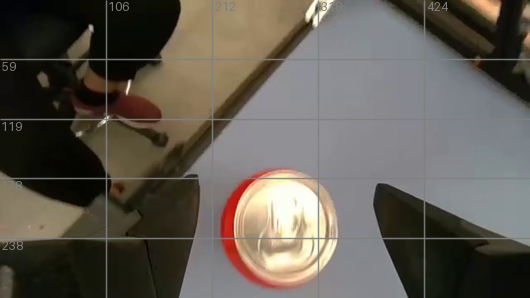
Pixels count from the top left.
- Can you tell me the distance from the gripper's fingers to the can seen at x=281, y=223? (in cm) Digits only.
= 3
